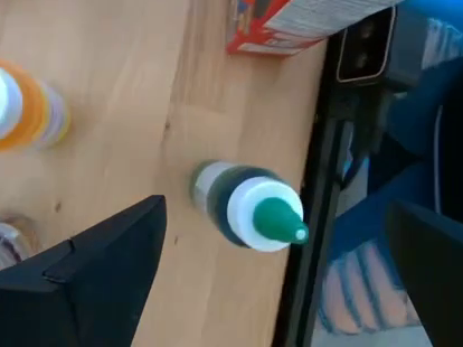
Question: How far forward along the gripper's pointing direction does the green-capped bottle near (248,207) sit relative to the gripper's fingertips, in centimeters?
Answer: 2.4

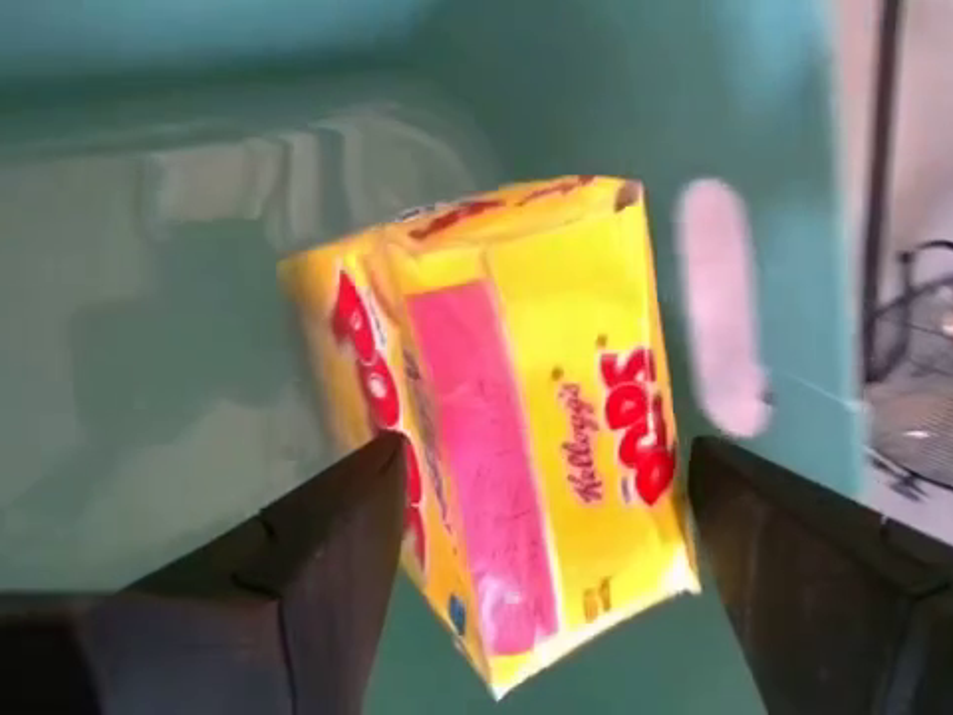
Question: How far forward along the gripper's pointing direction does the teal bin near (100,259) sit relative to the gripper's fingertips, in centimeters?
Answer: 7.6

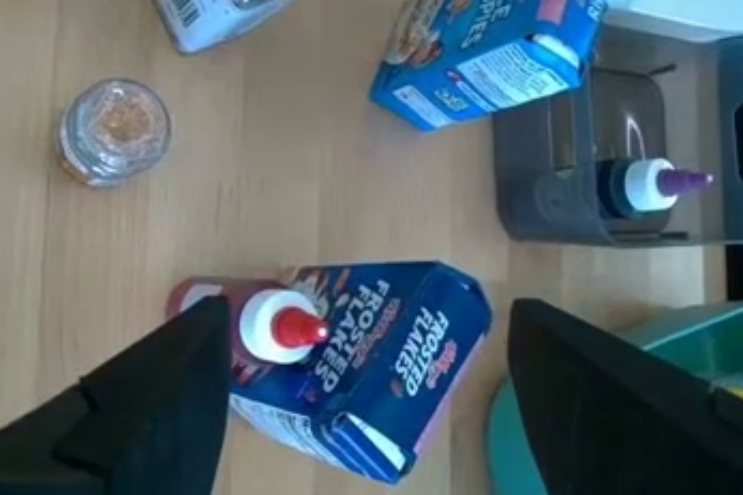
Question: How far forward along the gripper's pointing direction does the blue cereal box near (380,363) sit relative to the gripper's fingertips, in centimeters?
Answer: 11.8

